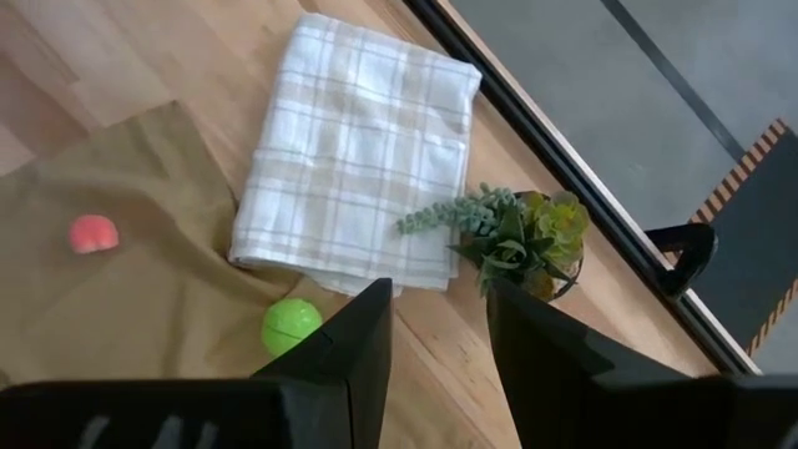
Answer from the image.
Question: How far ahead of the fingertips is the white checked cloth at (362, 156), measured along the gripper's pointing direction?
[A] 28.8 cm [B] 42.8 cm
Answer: [A]

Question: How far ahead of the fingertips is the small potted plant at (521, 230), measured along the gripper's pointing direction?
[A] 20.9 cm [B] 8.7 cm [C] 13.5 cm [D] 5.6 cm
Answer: [A]

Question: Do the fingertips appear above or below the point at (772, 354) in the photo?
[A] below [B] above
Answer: [B]

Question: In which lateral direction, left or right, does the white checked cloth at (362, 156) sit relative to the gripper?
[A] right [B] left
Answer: [B]

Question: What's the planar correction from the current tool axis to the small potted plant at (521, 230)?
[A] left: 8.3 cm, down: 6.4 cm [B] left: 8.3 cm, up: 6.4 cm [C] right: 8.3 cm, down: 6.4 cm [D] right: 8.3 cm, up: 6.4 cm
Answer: [C]

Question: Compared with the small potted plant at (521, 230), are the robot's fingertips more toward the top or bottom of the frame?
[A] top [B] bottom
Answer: [B]

